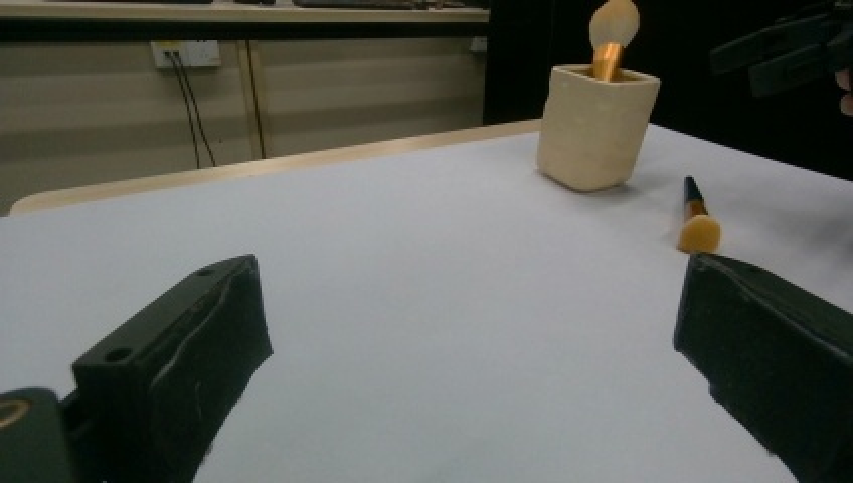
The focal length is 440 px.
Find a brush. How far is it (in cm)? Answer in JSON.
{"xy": [614, 25], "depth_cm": 40.1}
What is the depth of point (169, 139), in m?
1.311
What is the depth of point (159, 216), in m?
0.352
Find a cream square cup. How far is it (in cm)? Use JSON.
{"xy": [596, 115], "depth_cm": 39.3}
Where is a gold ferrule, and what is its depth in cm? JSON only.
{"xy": [608, 51], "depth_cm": 40.5}
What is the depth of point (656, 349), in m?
0.254
